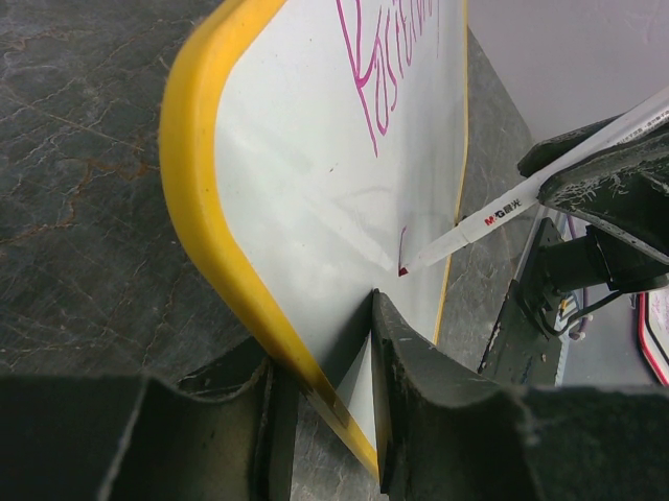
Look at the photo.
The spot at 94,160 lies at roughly 214 millimeters from the camera.
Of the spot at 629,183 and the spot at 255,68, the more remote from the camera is the spot at 629,183.
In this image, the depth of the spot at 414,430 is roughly 64 millimeters.
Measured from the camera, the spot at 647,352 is 715 millimeters away.
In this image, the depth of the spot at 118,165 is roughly 221 millimeters.
